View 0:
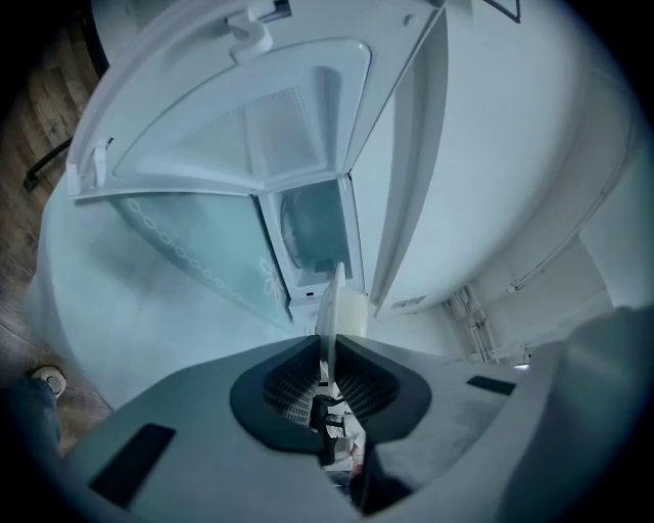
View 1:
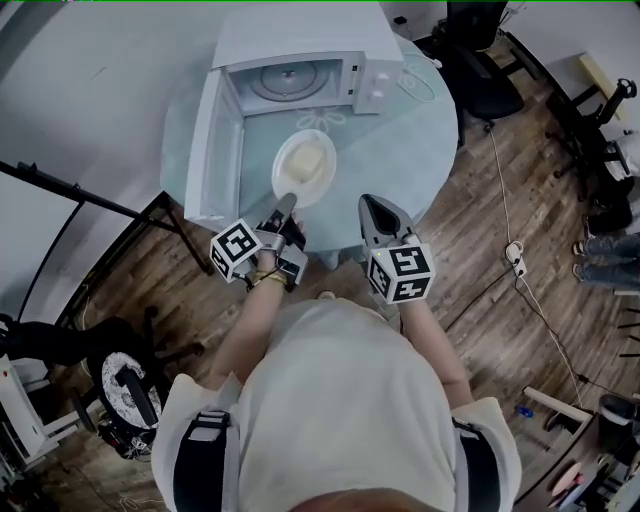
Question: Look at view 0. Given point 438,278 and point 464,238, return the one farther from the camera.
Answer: Point 438,278.

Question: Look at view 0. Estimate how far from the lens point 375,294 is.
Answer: About 221 cm.

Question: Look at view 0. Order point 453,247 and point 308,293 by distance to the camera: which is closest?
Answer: Point 308,293.

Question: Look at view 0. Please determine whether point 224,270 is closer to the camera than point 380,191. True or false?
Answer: True.

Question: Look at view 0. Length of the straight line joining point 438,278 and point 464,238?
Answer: About 77 cm.

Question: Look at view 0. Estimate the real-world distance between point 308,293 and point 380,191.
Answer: About 77 cm.

